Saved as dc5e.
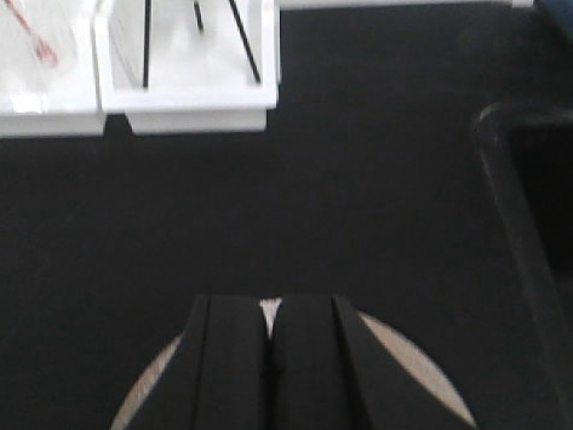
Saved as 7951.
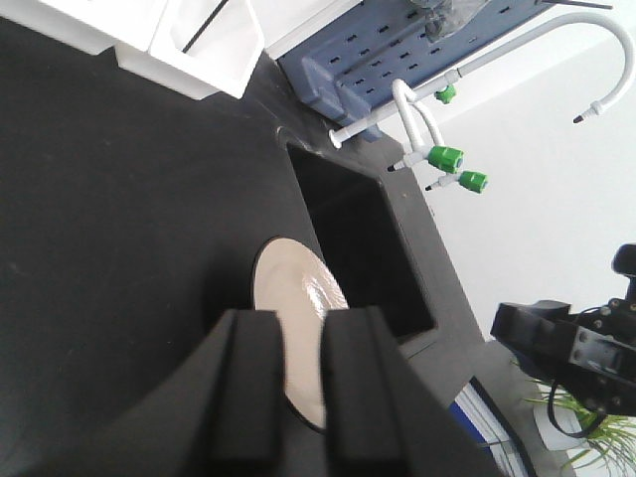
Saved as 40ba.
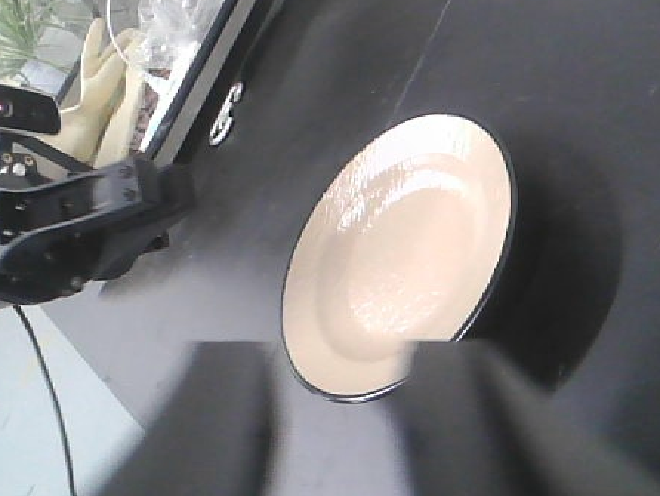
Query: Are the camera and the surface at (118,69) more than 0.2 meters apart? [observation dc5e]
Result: yep
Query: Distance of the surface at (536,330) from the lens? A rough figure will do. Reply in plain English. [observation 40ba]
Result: From where the picture was taken, the surface at (536,330) is about 0.44 meters away.
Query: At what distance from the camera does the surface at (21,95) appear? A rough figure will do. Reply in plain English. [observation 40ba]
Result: The picture puts the surface at (21,95) at a depth of 0.41 meters.
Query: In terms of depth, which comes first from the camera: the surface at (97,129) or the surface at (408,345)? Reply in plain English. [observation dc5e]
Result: Between the surface at (97,129) and the surface at (408,345), the lens is nearest to the surface at (408,345).
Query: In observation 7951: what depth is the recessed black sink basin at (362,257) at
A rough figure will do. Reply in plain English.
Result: The recessed black sink basin at (362,257) appears at a camera distance of 1.12 meters.
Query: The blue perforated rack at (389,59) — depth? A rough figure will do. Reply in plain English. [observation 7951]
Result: Relative to the camera, the blue perforated rack at (389,59) sits at a depth of 1.00 meters.
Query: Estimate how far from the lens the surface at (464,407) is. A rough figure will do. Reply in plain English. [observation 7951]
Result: The camera is separated from the surface at (464,407) by 1.19 meters.
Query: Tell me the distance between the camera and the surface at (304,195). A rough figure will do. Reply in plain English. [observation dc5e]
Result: The surface at (304,195) is at a depth of 0.52 meters.
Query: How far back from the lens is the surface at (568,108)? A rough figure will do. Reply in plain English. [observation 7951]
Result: The distance from the camera to the surface at (568,108) is 1.40 meters.
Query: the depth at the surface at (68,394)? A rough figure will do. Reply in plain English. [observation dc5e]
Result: The camera's distance to the surface at (68,394) comes out to 0.43 meters.
